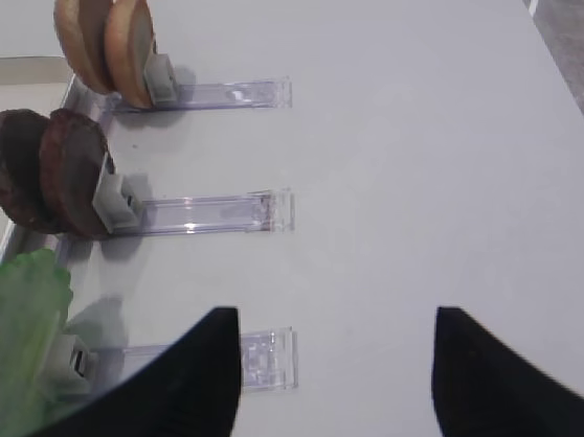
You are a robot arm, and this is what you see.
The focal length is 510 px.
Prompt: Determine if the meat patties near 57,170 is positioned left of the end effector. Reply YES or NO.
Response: YES

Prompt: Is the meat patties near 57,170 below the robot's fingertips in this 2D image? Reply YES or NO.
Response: NO

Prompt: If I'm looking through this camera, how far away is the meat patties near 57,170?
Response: 12.7in

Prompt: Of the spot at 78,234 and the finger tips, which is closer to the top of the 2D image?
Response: the spot at 78,234

